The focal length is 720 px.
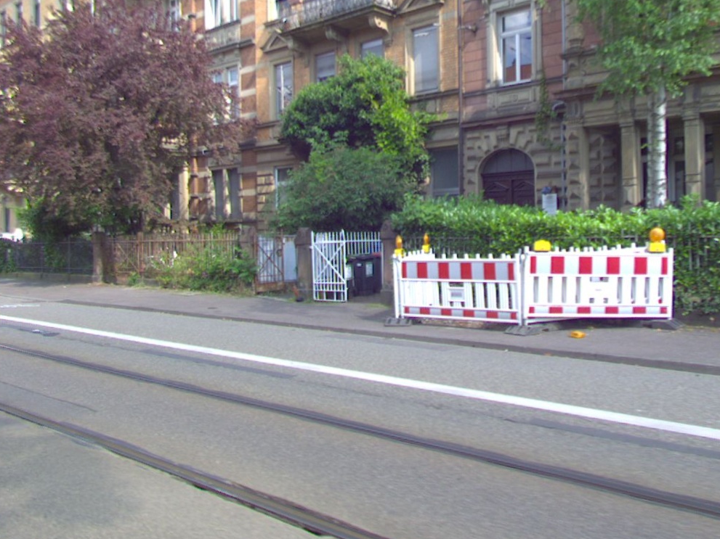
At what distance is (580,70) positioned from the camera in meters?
15.4

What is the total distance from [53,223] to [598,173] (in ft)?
57.2

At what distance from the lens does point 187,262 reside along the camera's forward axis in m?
19.1

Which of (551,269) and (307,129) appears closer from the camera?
(551,269)

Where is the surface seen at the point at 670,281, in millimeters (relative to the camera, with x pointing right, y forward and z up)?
(4414, 10105, -161)

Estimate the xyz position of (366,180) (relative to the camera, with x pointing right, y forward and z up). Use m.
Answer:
(0.18, 18.26, 2.17)

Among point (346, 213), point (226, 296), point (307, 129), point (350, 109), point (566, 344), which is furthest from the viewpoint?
point (307, 129)

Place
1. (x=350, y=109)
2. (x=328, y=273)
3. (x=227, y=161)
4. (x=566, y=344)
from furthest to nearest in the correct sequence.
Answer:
(x=227, y=161), (x=350, y=109), (x=328, y=273), (x=566, y=344)

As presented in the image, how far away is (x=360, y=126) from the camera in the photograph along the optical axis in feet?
67.7

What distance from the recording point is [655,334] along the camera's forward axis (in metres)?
9.54

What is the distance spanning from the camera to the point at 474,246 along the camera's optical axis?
41.8ft

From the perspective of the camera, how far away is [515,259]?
1229 cm

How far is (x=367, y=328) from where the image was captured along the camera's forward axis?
11371 mm

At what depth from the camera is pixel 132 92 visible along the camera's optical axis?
20.2 metres

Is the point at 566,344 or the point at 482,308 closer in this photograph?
the point at 566,344

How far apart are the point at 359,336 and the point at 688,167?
782 centimetres

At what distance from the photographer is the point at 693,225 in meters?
10.1

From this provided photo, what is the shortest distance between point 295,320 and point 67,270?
14.3m

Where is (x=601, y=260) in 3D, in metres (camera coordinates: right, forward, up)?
(3.42, 10.09, 0.13)

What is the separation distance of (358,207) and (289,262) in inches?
87.4

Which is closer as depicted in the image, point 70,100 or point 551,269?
point 551,269

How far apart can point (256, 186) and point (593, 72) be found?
14558mm

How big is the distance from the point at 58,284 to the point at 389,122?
1190 cm
